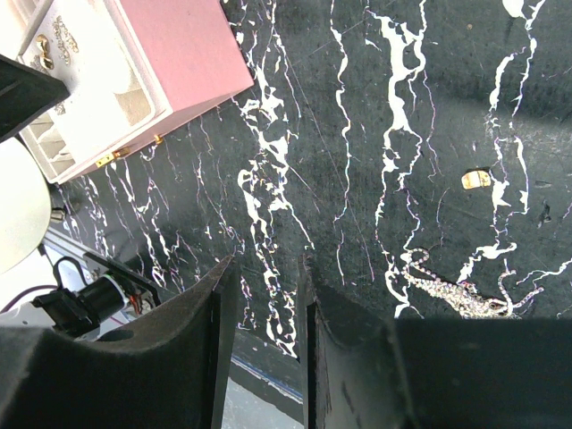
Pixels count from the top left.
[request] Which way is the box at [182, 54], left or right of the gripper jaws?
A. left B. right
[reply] A
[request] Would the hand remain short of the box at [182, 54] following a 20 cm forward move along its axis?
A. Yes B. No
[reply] B
